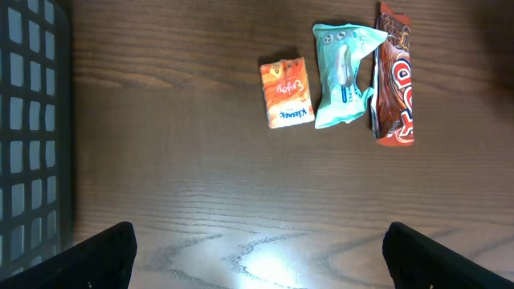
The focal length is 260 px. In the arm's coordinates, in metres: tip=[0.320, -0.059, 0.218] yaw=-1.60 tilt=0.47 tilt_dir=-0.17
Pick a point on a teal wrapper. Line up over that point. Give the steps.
Teal wrapper: at (348, 41)
Going straight down, the gripper lands at: (245, 173)
Error right in the image ~ 0.111 m
Error up in the image ~ 0.150 m
Image right, in the arm's axes = (cos(yaw), sin(yaw)) = (cos(-1.60), sin(-1.60)) = (-0.029, -1.000)
Image up, in the arm's axes = (-sin(yaw), cos(yaw)) = (1.000, -0.029)
Move = error right * image right + error up * image up = 0.111 * (-0.029, -1.000) + 0.150 * (1.000, -0.029) = (0.147, -0.115) m
Target = tip + move = (0.320, -0.059) + (0.147, -0.115) = (0.467, -0.174) m
Distance to move = sqrt(0.147**2 + (-0.115)**2) = 0.187 m
Lined up already (within 0.02 m)? 0.187 >= 0.02, so no
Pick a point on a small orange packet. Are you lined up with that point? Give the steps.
Small orange packet: at (283, 73)
Going straight down, the gripper lands at: (245, 173)
Error right in the image ~ 0.041 m
Error up in the image ~ 0.116 m
Image right, in the arm's axes = (cos(yaw), sin(yaw)) = (cos(-1.60), sin(-1.60)) = (-0.029, -1.000)
Image up, in the arm's axes = (-sin(yaw), cos(yaw)) = (1.000, -0.029)
Move = error right * image right + error up * image up = 0.041 * (-0.029, -1.000) + 0.116 * (1.000, -0.029) = (0.115, -0.044) m
Target = tip + move = (0.320, -0.059) + (0.115, -0.044) = (0.435, -0.103) m
Distance to move = sqrt(0.115**2 + (-0.044)**2) = 0.123 m
Lined up (within 0.02 m)? 0.123 >= 0.02, so no
